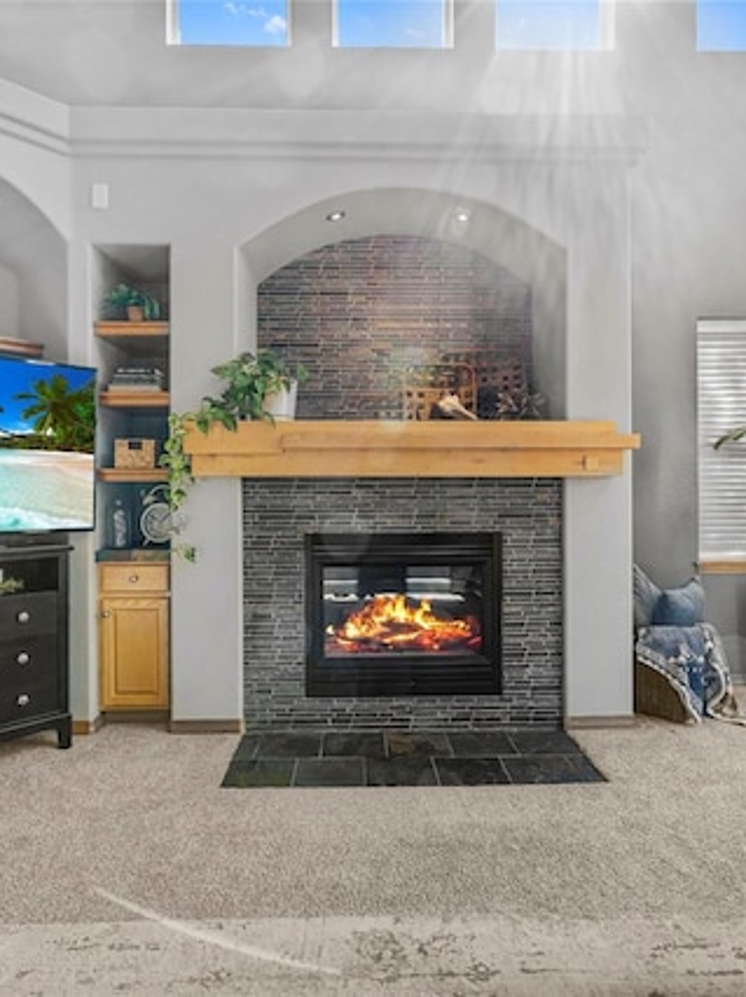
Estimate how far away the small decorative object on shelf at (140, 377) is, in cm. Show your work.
Edges: (110, 378), (165, 378)
Real span ≈ 30.6 cm
Span in the image = 165 − 110 = 55 px
Focal length ≈ 670 px
Depth = focal length × real span ÷ span in the image = 670 × 30.6 ÷ 55 = 372.8 cm
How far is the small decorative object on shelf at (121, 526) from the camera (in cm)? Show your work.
Edges: (119, 499), (120, 548)
Real span ≈ 28.3 cm
Span in the image = √((120 − 119)² + (548 − 499)²) = 49 px
Depth = focal length × real span ÷ span in the image = 670 × 28.3 ÷ 49 = 387.0 cm
